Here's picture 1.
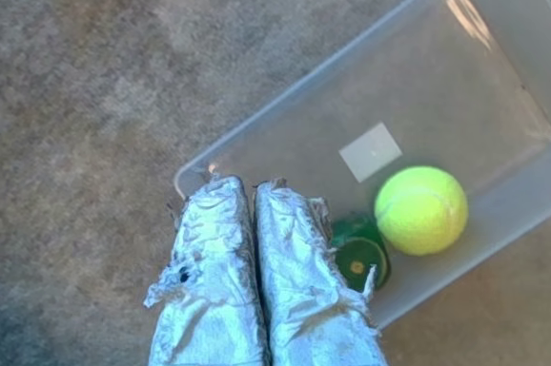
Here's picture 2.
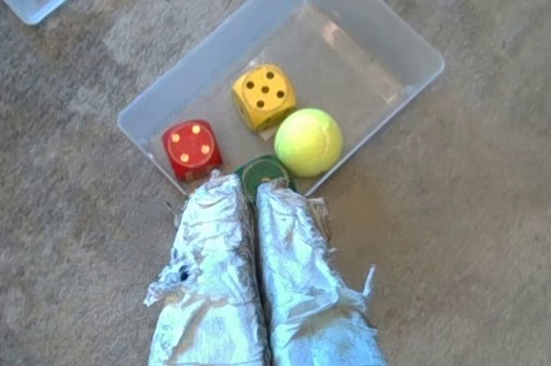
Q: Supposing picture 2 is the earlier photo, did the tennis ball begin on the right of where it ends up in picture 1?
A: No
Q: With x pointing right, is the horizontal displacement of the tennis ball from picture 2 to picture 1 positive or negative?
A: Positive
